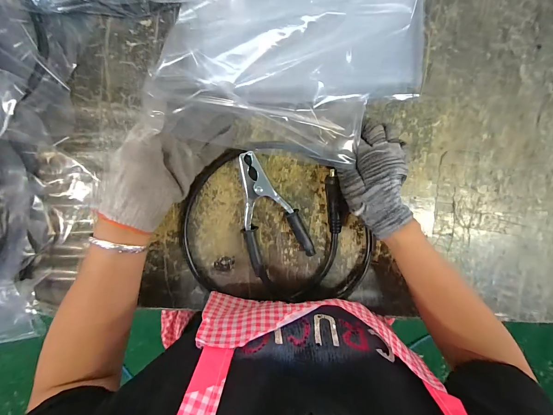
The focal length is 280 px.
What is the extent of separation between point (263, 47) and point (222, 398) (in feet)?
1.06

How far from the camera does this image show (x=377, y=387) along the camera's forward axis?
8.83 inches

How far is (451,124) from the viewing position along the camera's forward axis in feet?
1.15

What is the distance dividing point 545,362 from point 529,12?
62.90 inches

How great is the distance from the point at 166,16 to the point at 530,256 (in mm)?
559

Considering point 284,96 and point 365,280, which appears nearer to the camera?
point 284,96

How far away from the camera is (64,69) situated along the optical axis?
305mm

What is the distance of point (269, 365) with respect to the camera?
236 millimetres

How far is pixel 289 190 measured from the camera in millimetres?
350

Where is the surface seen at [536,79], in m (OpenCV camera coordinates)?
(0.330, -0.162, 0.350)

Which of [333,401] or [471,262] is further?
[471,262]

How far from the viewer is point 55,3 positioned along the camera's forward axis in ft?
0.91

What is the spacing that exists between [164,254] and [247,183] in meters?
0.14

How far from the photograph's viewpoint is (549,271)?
39.0 centimetres

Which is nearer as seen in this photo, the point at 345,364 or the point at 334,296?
the point at 345,364

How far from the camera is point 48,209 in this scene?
31.9 centimetres

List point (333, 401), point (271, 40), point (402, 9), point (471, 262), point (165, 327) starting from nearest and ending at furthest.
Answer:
point (333, 401), point (271, 40), point (402, 9), point (471, 262), point (165, 327)

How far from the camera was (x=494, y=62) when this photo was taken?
1.128 feet

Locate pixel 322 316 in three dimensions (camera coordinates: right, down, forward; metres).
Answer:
(0.048, 0.113, 0.286)

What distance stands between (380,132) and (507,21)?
0.23 metres

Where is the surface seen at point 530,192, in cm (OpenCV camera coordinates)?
(34.1, -2.0, 37.0)

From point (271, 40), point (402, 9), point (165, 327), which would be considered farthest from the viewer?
point (165, 327)

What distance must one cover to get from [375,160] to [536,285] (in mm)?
325
